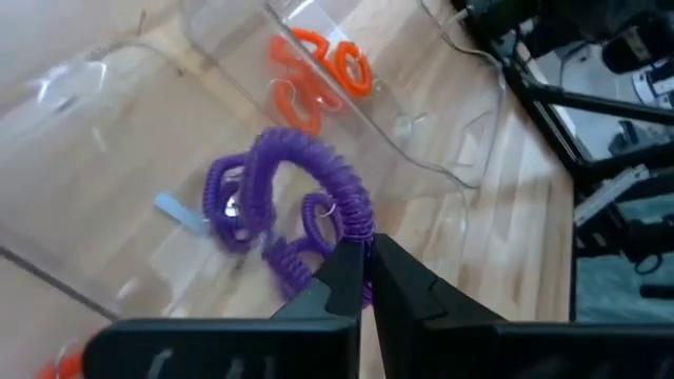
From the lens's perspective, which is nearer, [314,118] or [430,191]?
[314,118]

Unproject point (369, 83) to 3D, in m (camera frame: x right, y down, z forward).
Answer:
(0.031, -0.117, 0.364)

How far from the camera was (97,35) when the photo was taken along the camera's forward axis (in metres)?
0.23

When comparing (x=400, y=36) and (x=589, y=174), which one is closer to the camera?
(x=400, y=36)

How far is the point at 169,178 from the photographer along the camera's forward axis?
0.23m

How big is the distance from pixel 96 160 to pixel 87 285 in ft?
0.24

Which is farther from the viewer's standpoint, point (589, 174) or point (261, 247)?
point (589, 174)

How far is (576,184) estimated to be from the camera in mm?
698

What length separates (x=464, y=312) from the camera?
6.1 cm

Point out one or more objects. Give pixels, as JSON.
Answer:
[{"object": "purple spring keychain", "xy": [313, 170]}]

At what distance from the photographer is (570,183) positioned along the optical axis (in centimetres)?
69.8

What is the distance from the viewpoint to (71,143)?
0.660ft

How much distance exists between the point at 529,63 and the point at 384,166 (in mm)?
473

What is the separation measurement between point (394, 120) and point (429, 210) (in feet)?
0.36

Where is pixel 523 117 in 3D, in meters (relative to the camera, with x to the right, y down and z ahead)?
(0.350, -0.144, 0.645)

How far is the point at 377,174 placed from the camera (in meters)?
0.35

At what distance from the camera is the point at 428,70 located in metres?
0.48

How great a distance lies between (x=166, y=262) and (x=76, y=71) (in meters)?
0.13
